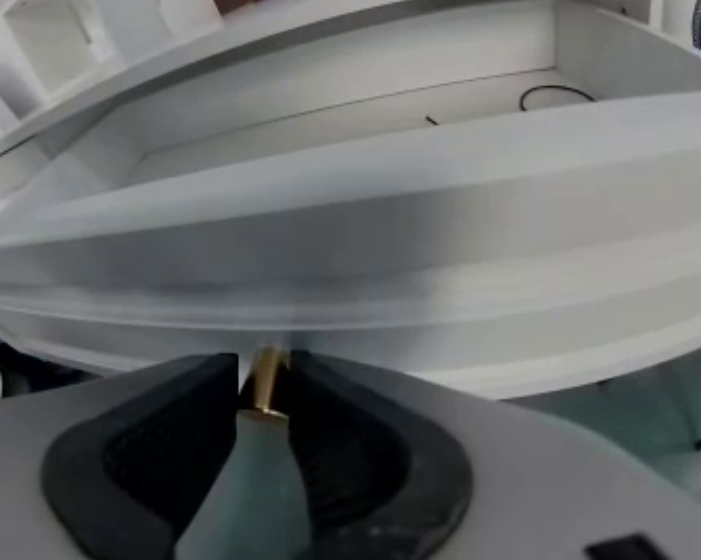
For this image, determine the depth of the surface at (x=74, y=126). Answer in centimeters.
about 23.5 centimeters
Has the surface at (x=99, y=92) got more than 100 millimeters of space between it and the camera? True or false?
true
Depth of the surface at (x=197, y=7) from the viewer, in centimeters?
about 50.1 centimeters
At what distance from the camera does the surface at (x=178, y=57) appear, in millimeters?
about 155 millimeters
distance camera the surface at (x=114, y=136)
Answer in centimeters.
about 28.0 centimeters
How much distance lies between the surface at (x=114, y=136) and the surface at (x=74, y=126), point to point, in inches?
about 2.0 inches
